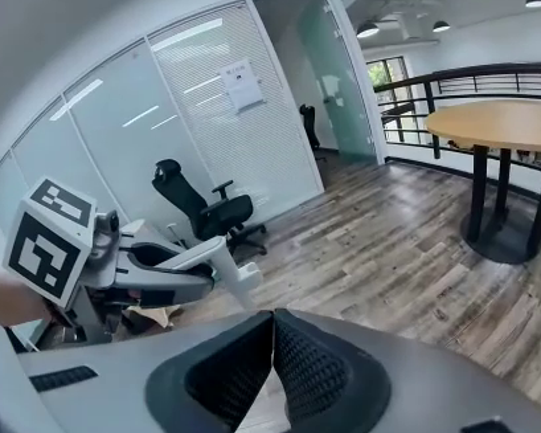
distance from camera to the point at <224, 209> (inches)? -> roughly 67.5 inches
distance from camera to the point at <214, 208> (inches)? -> roughly 61.5 inches
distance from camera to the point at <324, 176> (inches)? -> roughly 110.8 inches
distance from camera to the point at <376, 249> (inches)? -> roughly 51.0 inches
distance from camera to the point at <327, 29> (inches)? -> roughly 74.6 inches
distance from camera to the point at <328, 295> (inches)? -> roughly 45.5 inches
